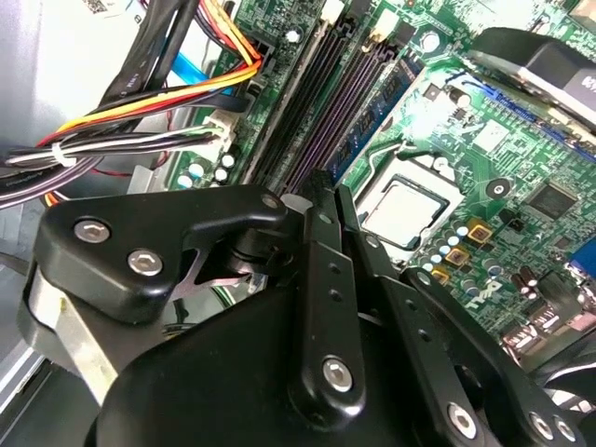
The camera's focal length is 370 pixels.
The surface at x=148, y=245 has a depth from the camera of 7.9 centimeters.
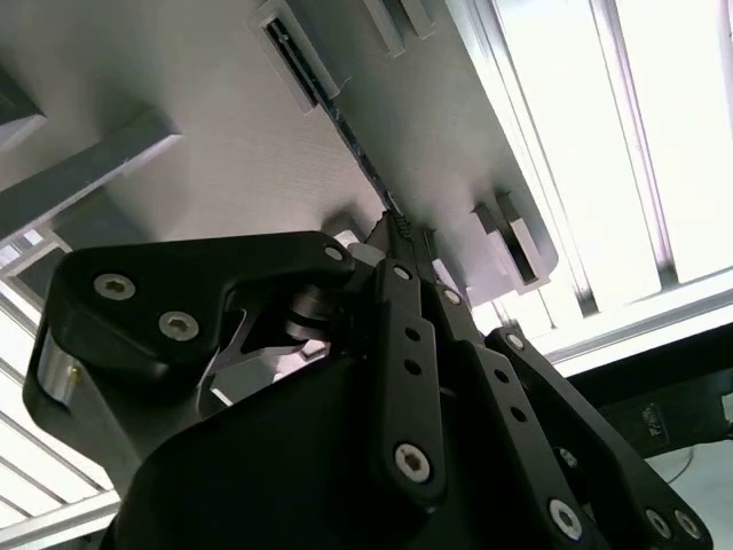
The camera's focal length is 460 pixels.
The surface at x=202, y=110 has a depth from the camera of 18.2 centimeters.
